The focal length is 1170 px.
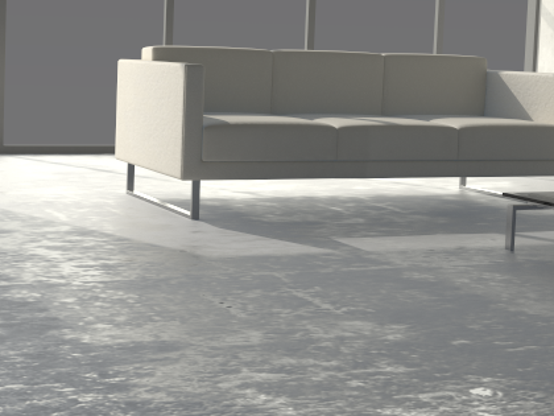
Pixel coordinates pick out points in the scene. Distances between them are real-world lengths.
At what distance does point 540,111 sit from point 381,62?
732 millimetres

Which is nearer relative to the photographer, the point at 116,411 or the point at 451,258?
the point at 116,411

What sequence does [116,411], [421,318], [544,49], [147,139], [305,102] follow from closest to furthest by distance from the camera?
[116,411] → [421,318] → [147,139] → [305,102] → [544,49]

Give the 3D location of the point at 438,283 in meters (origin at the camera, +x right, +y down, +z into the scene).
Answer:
(0.46, 0.21, 3.45)

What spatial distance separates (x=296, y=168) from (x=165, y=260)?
1.15 m

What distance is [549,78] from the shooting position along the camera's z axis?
5.27m

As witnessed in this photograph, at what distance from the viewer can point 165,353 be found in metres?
2.52

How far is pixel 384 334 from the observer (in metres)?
2.79

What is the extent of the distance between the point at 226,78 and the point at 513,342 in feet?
8.37

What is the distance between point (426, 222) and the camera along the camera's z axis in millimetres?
4666

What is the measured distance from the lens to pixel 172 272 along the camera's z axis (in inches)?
134

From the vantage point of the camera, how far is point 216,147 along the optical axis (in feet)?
14.5

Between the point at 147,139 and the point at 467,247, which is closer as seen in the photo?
the point at 467,247

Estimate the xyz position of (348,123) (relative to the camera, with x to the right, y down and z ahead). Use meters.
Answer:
(0.29, -0.34, 4.72)

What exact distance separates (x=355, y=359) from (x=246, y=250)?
1.33 m

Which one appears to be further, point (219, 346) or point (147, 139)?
point (147, 139)

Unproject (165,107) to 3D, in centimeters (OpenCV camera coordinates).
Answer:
(-43, -39, 453)

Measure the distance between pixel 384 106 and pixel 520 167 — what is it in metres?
0.71

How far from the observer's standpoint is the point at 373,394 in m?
2.31

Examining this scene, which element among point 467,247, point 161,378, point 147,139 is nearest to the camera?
point 161,378

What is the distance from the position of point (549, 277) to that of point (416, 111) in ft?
6.60

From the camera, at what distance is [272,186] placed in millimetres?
5628

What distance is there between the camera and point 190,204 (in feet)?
14.6
